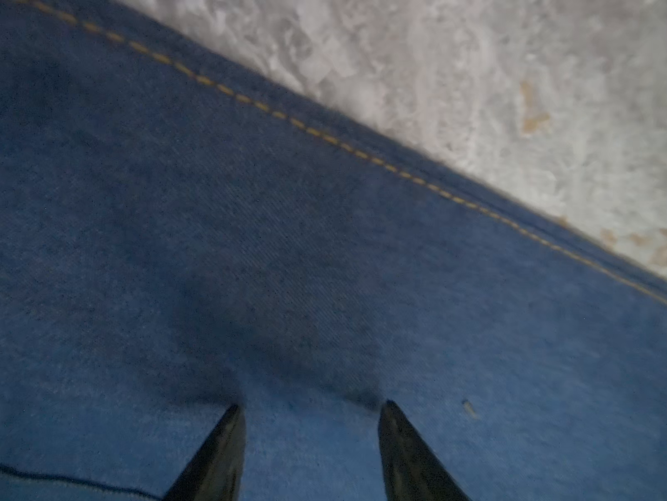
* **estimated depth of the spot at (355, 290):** 9.0 cm.
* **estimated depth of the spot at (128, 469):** 9.7 cm.
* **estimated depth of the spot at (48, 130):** 6.2 cm.
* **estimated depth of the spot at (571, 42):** 8.0 cm.
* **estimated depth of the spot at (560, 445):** 13.2 cm.
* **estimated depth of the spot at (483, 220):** 9.2 cm.
